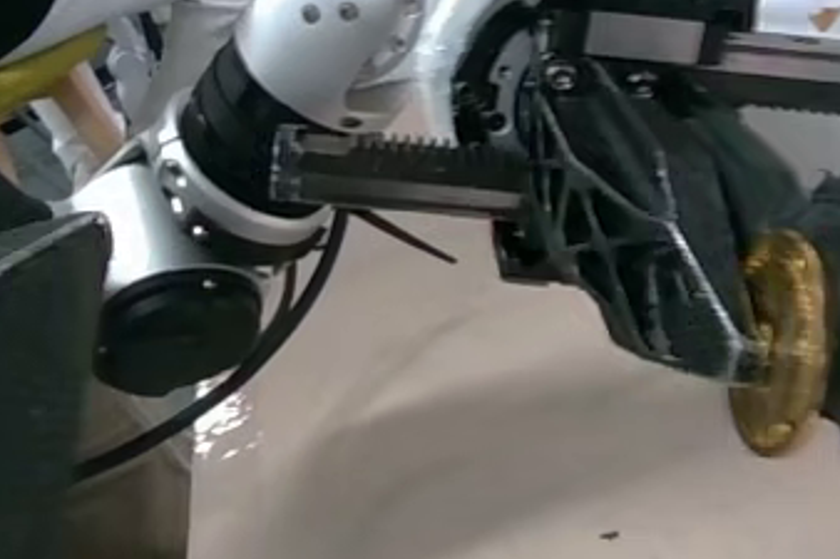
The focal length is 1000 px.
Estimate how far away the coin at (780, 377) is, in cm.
9.7
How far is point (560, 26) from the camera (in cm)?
15.8
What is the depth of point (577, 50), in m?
0.158
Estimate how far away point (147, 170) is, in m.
0.337
